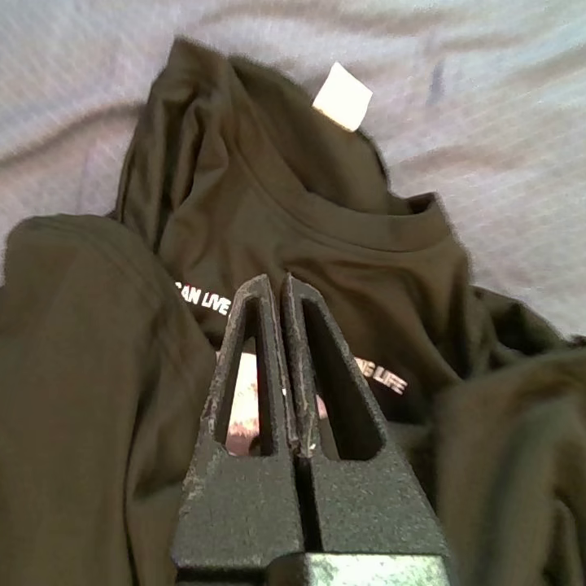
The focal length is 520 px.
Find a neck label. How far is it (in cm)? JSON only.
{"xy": [343, 95], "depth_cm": 29.0}
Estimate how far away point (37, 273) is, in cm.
25.7
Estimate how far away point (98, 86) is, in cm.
29.3
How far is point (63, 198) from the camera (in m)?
0.297
